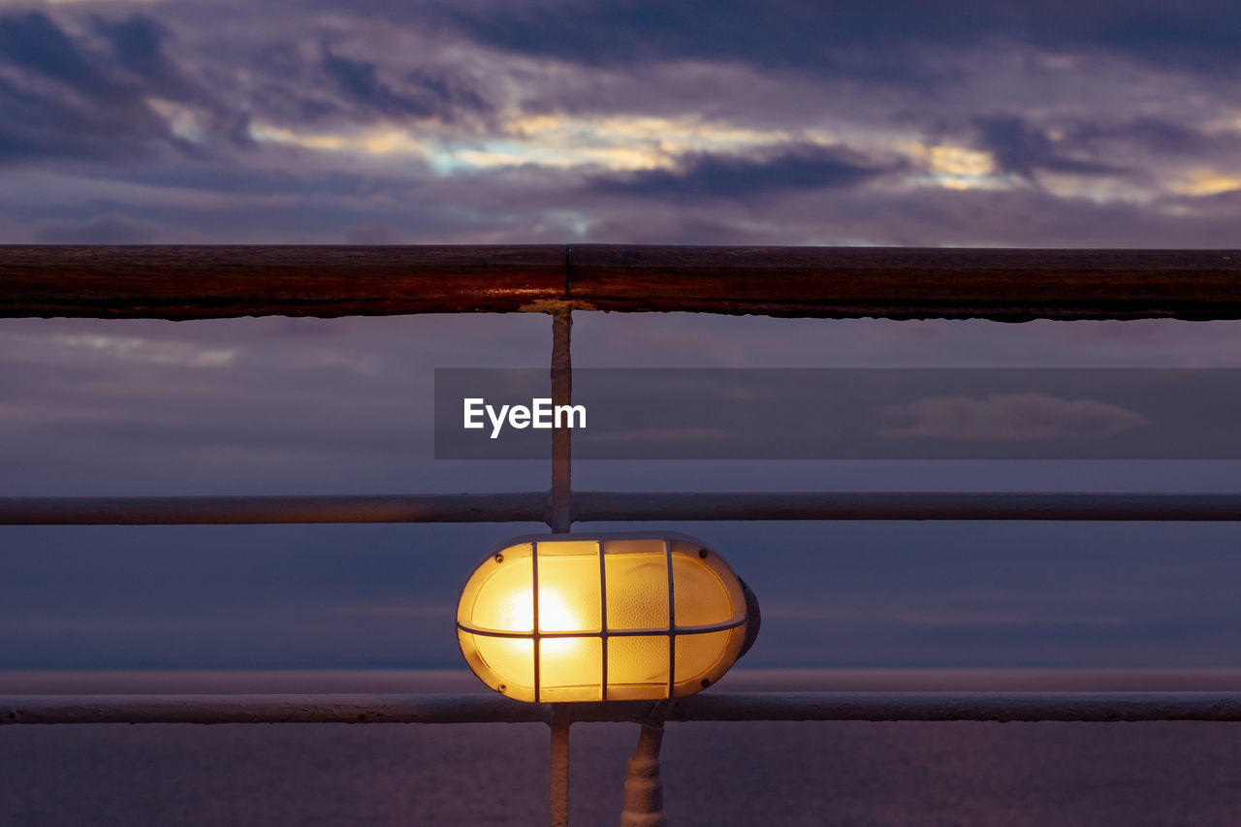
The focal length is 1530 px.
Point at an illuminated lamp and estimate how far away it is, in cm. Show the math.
Location: (603, 618)
Endpoints: (457, 620), (757, 615)
Size in pixels = √((757 - 457)² + (620 - 615)²) = 300 px
Physical size ≈ 26.0 cm
Depth = focal length · physical size / size in pixels = 1530 · 26.0 / 300 = 132.6 cm
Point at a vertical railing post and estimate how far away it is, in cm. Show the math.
Location: (562, 432)
Endpoints: (562, 531), (565, 308)
Size in pixels = √((565 - 562)² + (531 - 308)²) = 223 px
Physical size ≈ 22.1 cm
Depth = focal length · physical size / size in pixels = 1530 · 22.1 / 223 = 151.6 cm
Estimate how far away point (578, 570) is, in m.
1.33
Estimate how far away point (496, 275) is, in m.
1.45
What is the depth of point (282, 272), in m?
1.45
